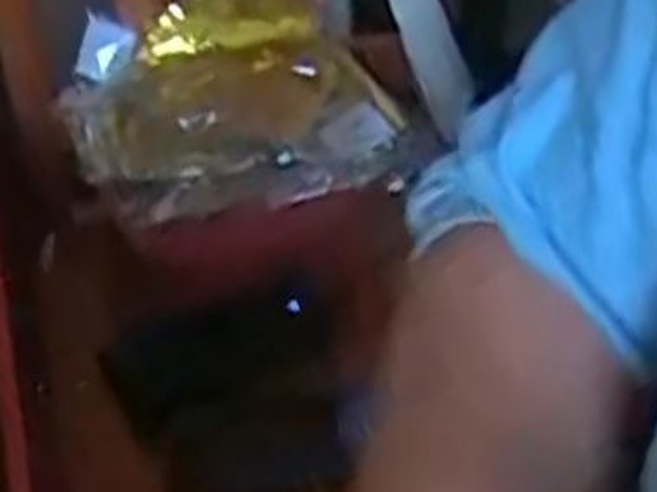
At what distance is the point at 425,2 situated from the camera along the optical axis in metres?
1.205

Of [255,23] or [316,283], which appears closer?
[316,283]

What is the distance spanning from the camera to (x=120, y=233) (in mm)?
905

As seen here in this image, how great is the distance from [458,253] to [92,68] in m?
0.737

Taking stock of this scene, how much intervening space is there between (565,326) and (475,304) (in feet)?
0.099

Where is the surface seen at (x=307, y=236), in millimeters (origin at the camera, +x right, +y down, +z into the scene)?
(-15, -7, 971)

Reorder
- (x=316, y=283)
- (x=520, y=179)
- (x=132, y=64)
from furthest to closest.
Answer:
(x=132, y=64) > (x=316, y=283) > (x=520, y=179)

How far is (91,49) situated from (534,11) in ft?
5.384

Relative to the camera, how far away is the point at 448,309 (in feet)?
1.317

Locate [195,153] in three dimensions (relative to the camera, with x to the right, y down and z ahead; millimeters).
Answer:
(-99, -69, 977)

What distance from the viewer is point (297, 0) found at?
1168 mm

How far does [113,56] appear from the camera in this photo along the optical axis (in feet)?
3.585

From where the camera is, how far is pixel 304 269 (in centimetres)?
96.4

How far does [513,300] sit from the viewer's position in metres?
0.398

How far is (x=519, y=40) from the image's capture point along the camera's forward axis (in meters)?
2.577

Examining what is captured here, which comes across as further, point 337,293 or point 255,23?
point 255,23

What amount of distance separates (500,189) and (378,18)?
81.8cm

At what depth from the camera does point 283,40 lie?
3.754 feet

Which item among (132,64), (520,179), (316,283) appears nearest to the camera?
(520,179)

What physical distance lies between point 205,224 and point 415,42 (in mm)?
355

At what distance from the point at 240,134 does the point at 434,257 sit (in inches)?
23.41

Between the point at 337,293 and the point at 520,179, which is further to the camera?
the point at 337,293

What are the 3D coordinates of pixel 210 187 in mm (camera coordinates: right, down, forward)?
(-84, -42, 945)
